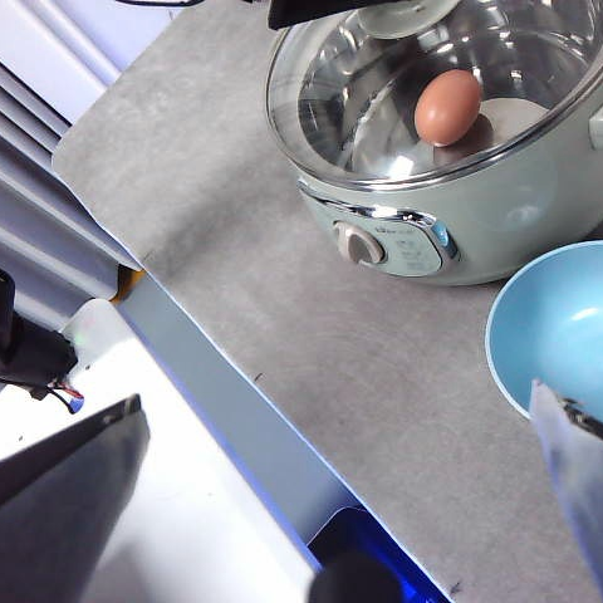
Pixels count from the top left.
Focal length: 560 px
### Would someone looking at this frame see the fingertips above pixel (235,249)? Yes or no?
No

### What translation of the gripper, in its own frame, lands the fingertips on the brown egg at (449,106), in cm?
Right: 7.2 cm / up: 5.5 cm / forward: 30.2 cm

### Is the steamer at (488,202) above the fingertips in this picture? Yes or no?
Yes

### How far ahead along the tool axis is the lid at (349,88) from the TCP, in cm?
Approximately 36.6 cm

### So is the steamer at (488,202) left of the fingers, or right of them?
Right

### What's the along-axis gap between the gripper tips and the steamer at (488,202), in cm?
Approximately 20.1 cm

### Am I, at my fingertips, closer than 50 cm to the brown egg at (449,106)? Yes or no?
Yes

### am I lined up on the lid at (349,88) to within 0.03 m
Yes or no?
No

